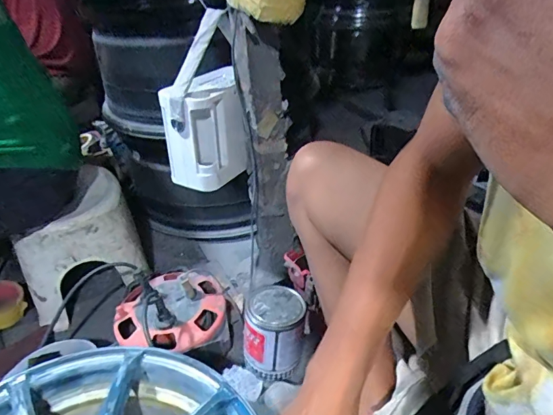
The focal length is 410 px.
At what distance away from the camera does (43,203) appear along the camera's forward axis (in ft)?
2.280

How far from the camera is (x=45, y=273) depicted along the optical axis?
2.448 feet

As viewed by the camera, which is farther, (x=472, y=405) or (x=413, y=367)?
(x=413, y=367)

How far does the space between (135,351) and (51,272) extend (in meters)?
0.318

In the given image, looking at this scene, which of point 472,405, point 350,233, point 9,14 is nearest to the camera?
point 472,405

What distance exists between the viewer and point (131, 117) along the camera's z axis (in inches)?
34.65

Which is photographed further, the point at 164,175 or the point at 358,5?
the point at 358,5

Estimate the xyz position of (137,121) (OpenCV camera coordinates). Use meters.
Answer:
(-0.298, -0.185, 0.883)

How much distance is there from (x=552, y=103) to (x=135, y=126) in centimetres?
88.4

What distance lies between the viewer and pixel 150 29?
75.0cm

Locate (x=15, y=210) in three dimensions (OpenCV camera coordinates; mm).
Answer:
(-423, 4, 657)

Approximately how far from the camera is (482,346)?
1.261 ft

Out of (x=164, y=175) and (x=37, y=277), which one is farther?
(x=164, y=175)

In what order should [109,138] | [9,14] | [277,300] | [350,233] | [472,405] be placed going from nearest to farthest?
[472,405] < [350,233] < [277,300] < [9,14] < [109,138]

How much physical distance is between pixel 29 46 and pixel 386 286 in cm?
114.6

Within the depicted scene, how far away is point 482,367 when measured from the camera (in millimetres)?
360

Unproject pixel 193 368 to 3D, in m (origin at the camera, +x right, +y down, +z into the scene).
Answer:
(-0.103, 0.202, 0.512)

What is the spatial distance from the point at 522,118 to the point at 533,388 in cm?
27.7

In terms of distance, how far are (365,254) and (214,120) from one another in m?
0.388

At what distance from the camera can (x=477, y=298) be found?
42.5cm

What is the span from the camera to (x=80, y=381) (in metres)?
0.526

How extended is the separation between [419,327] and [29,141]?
0.605 m

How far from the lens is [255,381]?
2.137 feet
